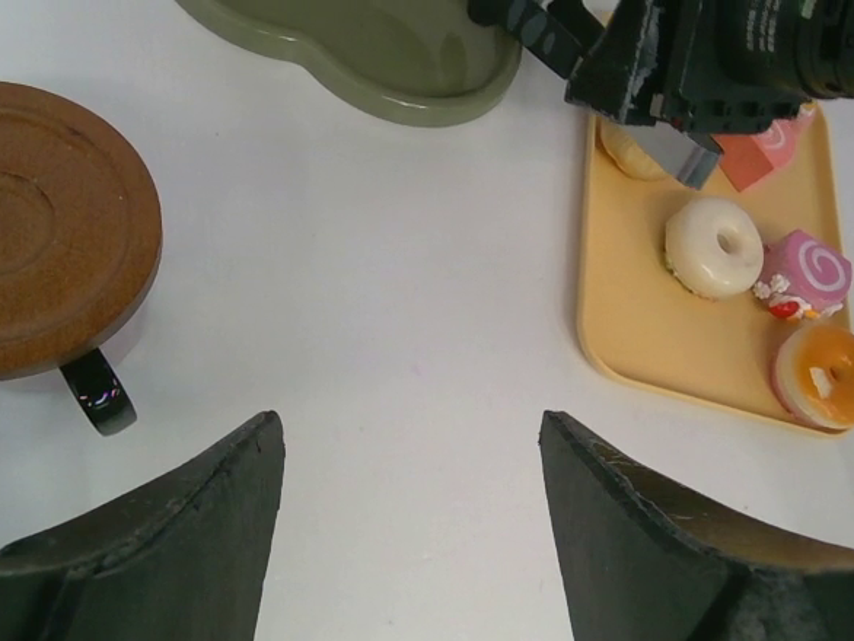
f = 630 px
- To slide the orange tray located at (684,345) to the horizontal centre of the photo, which way should it move, right or left?
- Left
- Should the operator aim the camera further left or right to push the white donut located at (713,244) out of the frame sooner?
- Left
